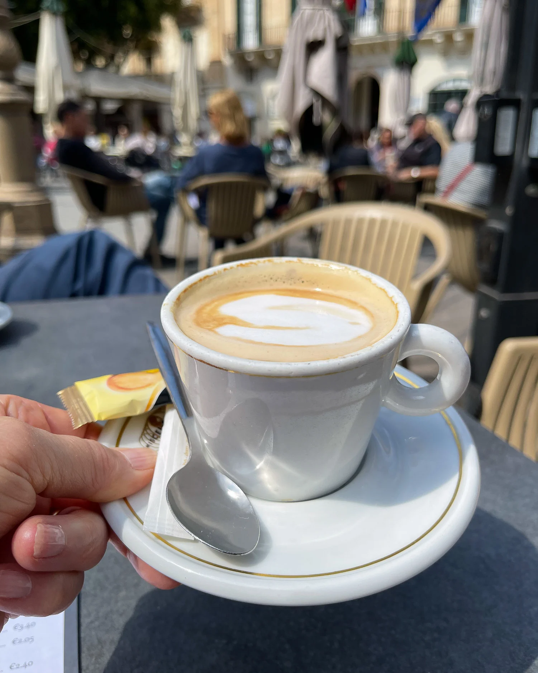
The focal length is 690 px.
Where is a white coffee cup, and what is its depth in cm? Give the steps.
Position in the image: (306, 400)
Edges: (195, 419), (467, 373)
Size in the image = sqrt((467 - 195)^2 + (419 - 373)^2) = 276 px
Physical size ≈ 10.3 cm
Depth = focal length * physical size / size in the image = 690 * 10.3 / 276 = 25.8 cm
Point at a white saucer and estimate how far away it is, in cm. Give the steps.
Position in the image: (332, 526)
Edges: (146, 561), (477, 486)
Size in the image = sqrt((477 - 146)^2 + (561 - 486)^2) = 339 px
Physical size ≈ 12.3 cm
Depth = focal length * physical size / size in the image = 690 * 12.3 / 339 = 25.0 cm
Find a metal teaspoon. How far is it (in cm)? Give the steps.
Position in the image: (201, 480)
Edges: (146, 324), (231, 553)
Size in the image = sqrt((231 - 146)^2 + (553 - 324)^2) = 244 px
Physical size ≈ 9.0 cm
Depth = focal length * physical size / size in the image = 690 * 9.0 / 244 = 25.5 cm
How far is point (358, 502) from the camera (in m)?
0.267
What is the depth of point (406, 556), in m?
0.234
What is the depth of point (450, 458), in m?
0.281
